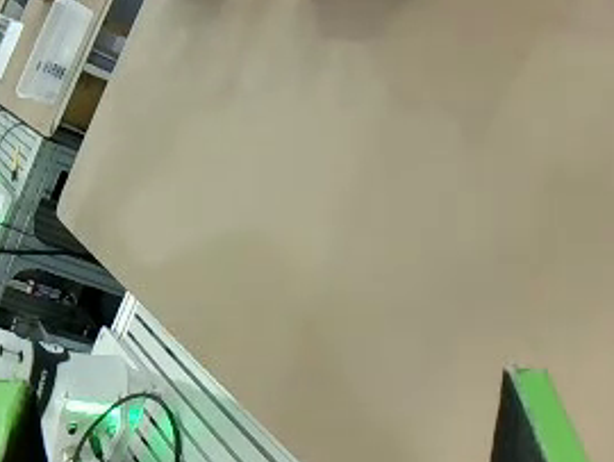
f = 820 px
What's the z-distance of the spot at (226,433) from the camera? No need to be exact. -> 36 in.
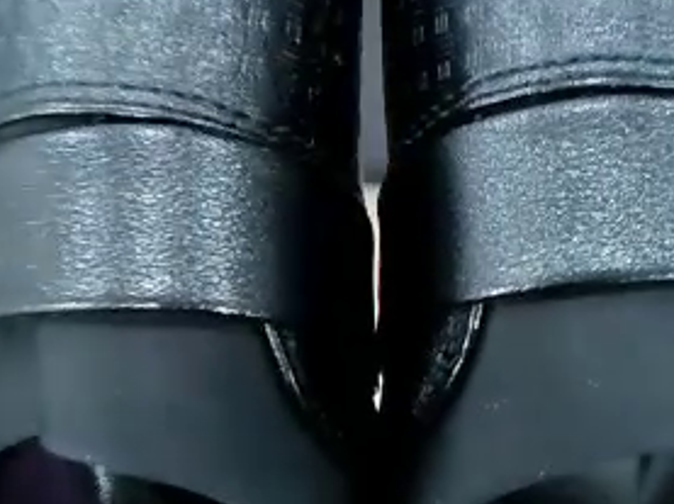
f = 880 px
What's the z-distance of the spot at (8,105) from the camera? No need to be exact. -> 4 in.
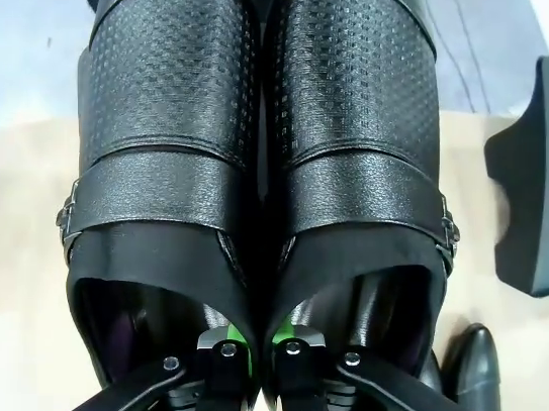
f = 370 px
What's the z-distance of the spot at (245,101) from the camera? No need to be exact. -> 5 in.
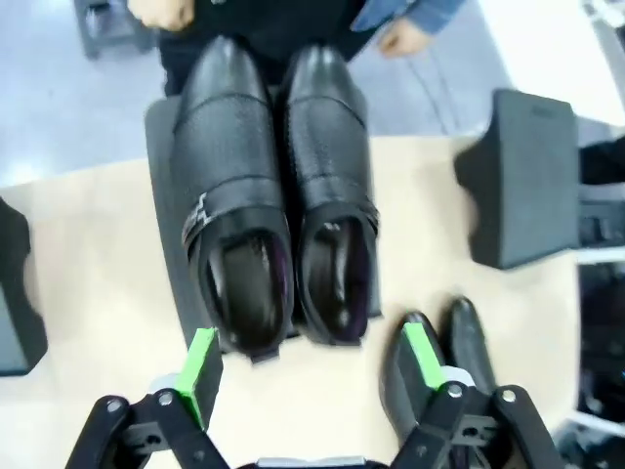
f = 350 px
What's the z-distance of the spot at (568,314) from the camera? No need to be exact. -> 22 in.
